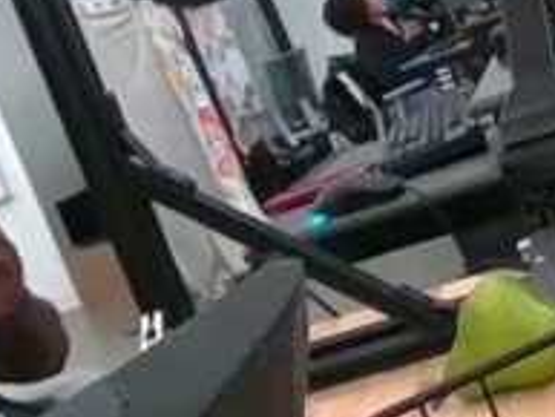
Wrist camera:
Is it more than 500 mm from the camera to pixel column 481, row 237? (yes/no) yes
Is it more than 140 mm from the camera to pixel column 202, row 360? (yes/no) no
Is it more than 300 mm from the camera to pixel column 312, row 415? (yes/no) yes
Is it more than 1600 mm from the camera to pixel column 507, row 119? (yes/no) no
